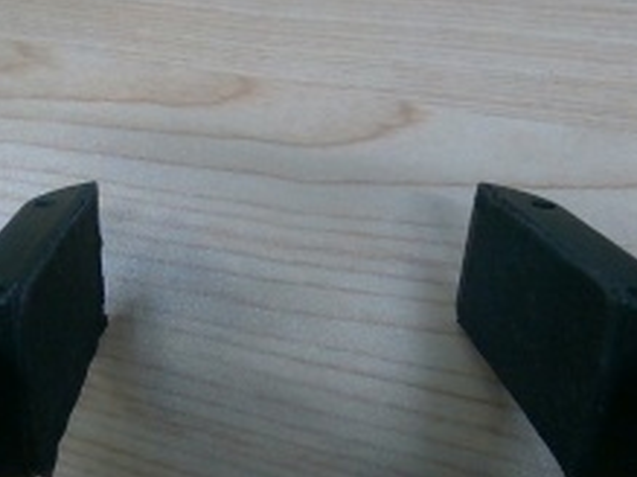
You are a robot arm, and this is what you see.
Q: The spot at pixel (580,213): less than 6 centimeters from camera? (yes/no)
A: No.
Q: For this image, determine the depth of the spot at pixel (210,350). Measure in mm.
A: 105 millimeters.
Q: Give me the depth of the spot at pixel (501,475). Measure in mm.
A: 100 millimeters.
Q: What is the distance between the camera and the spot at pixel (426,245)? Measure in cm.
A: 11.7 centimeters.
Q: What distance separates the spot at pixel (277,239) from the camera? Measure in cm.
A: 11.5 centimeters.
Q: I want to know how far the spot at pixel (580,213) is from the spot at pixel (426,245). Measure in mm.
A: 29 millimeters.
